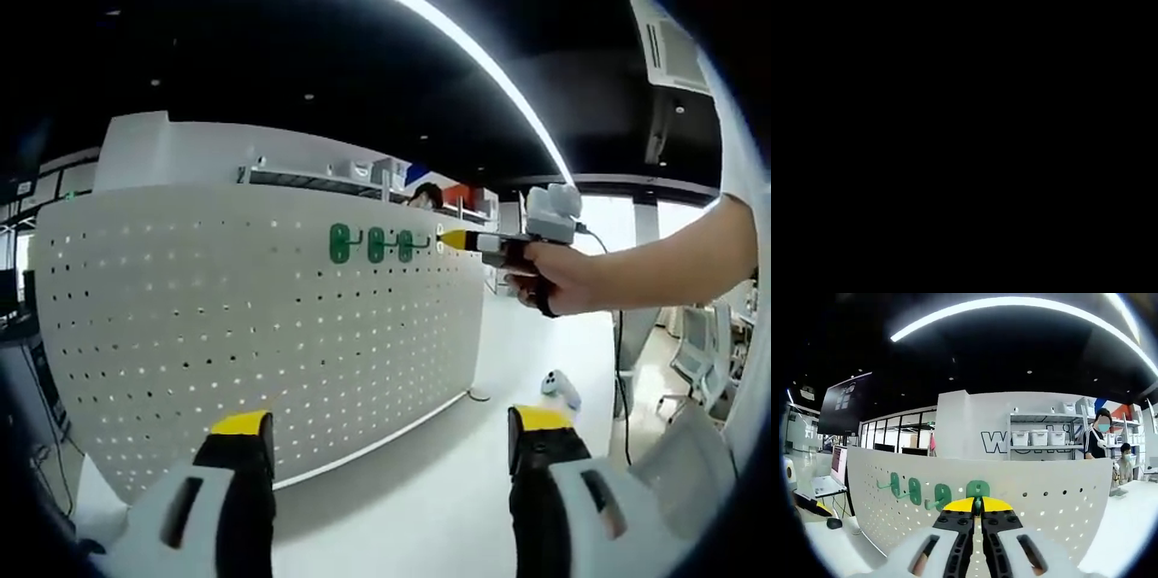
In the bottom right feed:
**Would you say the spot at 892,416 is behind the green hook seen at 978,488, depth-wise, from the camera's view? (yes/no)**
yes

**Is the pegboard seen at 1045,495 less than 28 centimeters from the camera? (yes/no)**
yes

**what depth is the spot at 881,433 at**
roughly 446 centimeters

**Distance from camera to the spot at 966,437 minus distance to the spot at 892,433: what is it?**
roughly -157 centimeters

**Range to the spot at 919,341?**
roughly 158 centimeters

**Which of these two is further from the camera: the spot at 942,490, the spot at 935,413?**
the spot at 935,413

